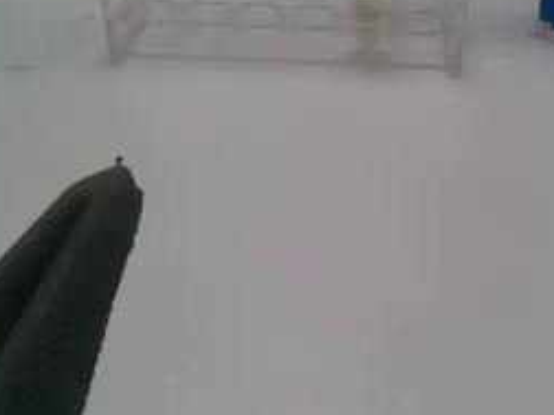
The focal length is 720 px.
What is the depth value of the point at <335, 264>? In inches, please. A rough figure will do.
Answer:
13
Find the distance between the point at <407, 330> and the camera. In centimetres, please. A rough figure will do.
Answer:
30
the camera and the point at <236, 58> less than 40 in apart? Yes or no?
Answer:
Yes.
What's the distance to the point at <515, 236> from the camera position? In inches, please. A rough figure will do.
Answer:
14
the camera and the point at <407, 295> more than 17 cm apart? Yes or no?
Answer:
Yes.
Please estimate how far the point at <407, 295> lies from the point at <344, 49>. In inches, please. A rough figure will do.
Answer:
9
